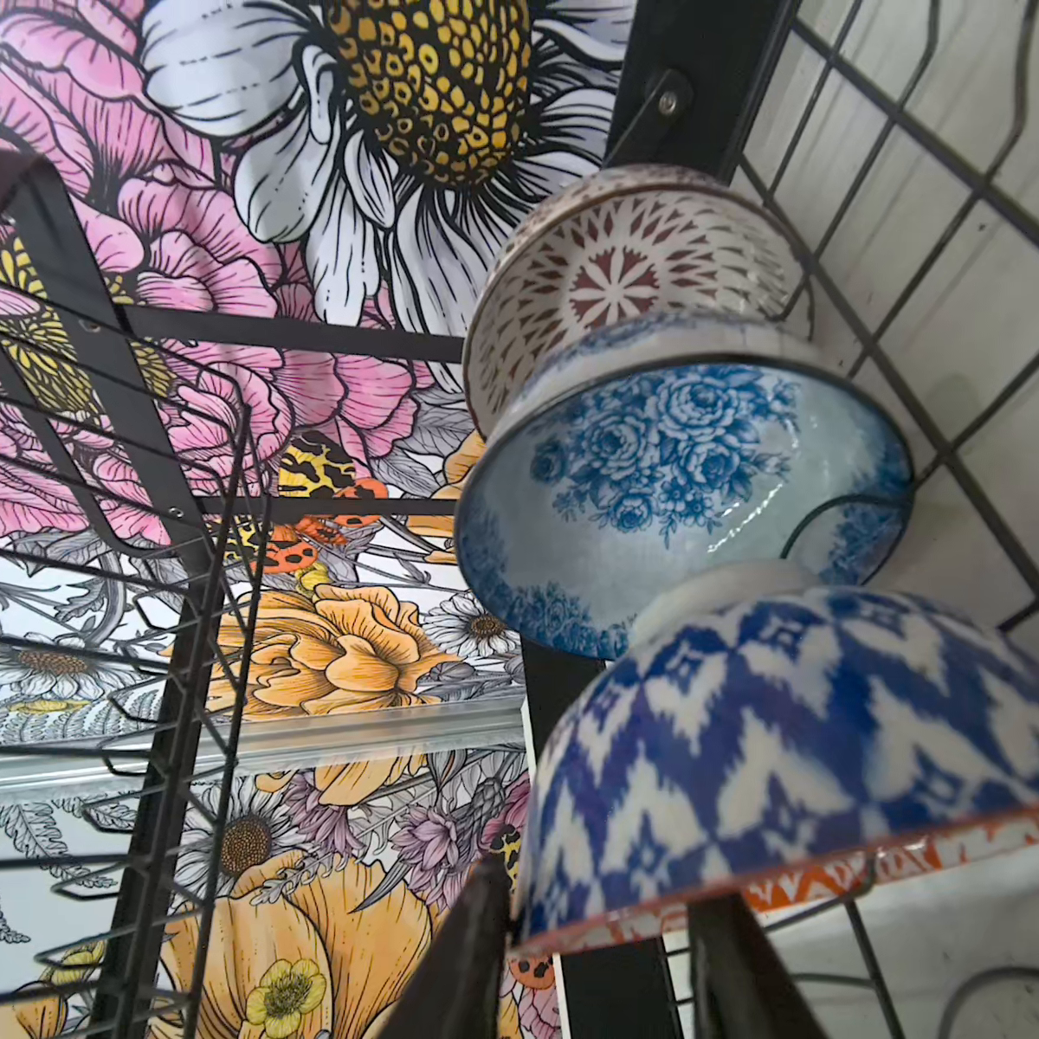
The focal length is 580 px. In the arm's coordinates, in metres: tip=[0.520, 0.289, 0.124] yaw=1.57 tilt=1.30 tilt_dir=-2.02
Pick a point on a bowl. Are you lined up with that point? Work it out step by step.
Bowl: at (648, 240)
Spot straight below the gripper: (990, 804)
Gap right in the picture ≈ -0.101 m
Gap up in the picture ≈ 0.148 m
Picture right, in the arm's axes = (cos(yaw), sin(yaw)) = (cos(1.57), sin(1.57)) = (0.001, 1.000)
Picture up, in the arm's axes = (-sin(yaw), cos(yaw)) = (-1.000, 0.001)
Move = gap right × picture right + gap up × picture up = -0.101 × (0.001, 1.000) + 0.148 × (-1.000, 0.001) = (-0.148, -0.101) m
New position = tip + move = (0.520, 0.289) + (-0.148, -0.101) = (0.372, 0.188) m
Distance to move = √((-0.148)² + (-0.101)²) = 0.179 m
Lined up (within 0.02 m)? 0.179 ≥ 0.02, so no
